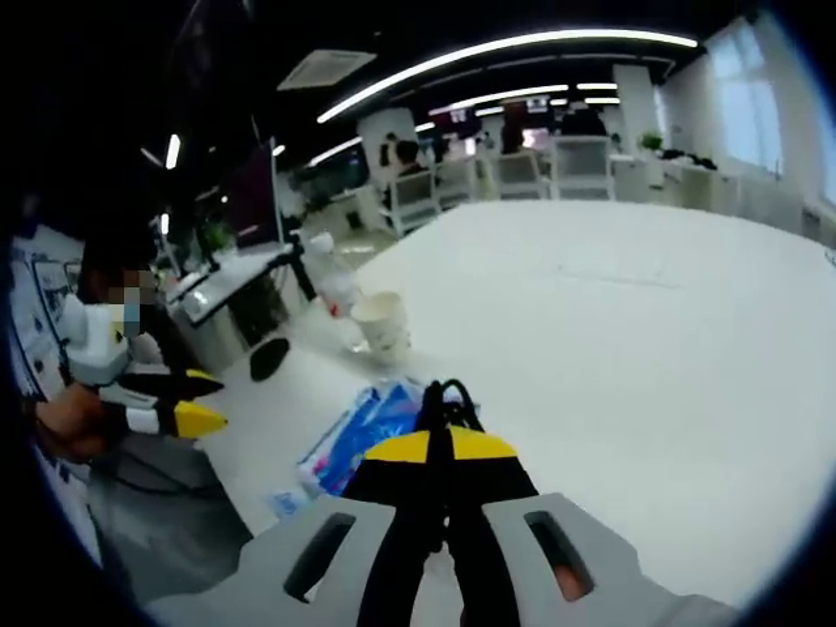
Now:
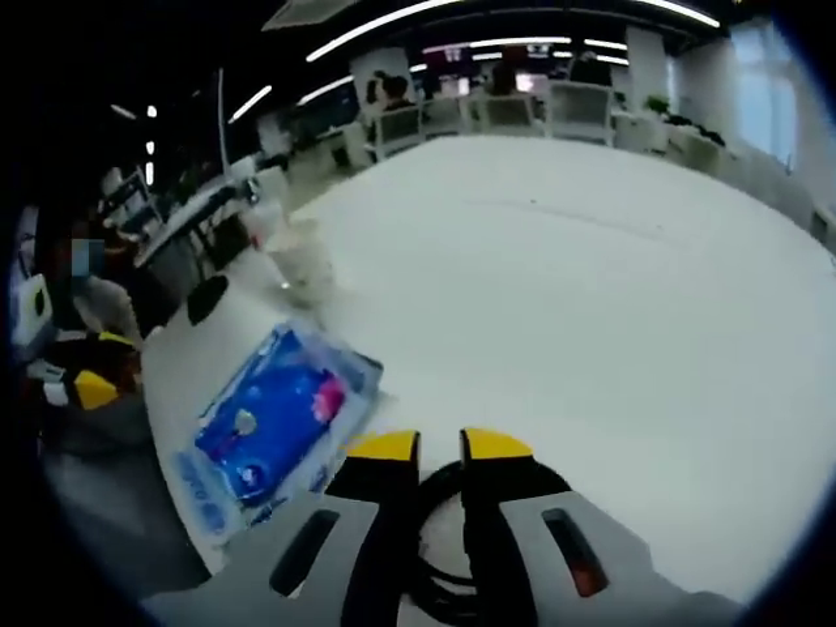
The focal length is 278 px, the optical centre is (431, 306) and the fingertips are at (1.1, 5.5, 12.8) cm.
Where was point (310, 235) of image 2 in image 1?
[394, 307]
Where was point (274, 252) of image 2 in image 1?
[366, 322]
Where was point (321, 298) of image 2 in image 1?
[400, 360]
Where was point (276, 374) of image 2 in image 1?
[386, 422]
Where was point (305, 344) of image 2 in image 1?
[412, 398]
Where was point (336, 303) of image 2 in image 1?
[412, 365]
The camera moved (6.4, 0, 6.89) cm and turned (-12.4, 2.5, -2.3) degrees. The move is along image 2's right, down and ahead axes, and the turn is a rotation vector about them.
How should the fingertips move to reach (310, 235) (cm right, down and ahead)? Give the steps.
Match in image 1: (394, 307)
Lens distortion: too large to triangulate
Estimated depth ≈ 24.4 cm
Right of the camera ≈ -11.7 cm
Down from the camera ≈ -6.8 cm
Offset = (right, down, depth) - fingertips = (-11.7, -6.8, 24.4) - (1.1, 5.5, 12.8) = (-12.8, -12.3, 11.6) cm
If I closed now, would that point be between the fingertips? no
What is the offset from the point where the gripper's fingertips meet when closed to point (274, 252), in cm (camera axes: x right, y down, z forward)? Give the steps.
Match in image 1: (366, 322)
Lens distortion: too large to triangulate
Estimated depth ≈ 23.9 cm
Right of the camera ≈ -15.4 cm
Down from the camera ≈ -5.3 cm
Offset = (right, down, depth) - fingertips = (-15.4, -5.3, 23.9) - (1.1, 5.5, 12.8) = (-16.5, -10.8, 11.1) cm
If I closed now, would that point be between the fingertips? no
